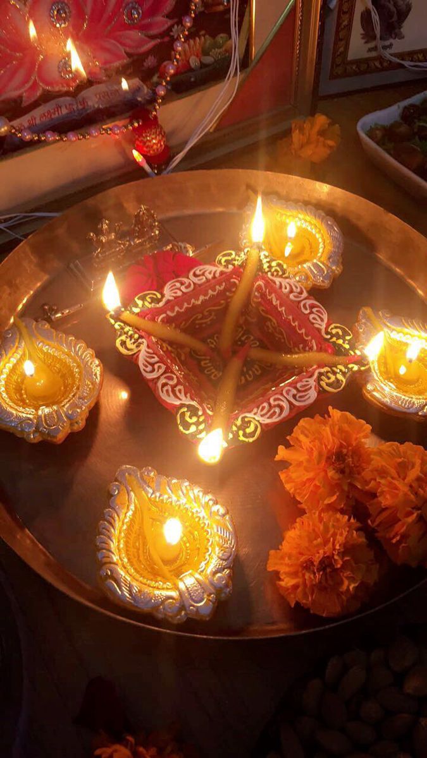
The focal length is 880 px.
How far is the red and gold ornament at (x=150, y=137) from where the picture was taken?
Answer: 55.0cm
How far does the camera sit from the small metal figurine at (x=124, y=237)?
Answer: 50.3cm
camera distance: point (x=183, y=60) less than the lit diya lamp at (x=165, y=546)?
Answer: No
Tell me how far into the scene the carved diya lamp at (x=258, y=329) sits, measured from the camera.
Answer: 47.0cm
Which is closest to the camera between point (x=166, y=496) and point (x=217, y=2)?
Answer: Point (x=166, y=496)
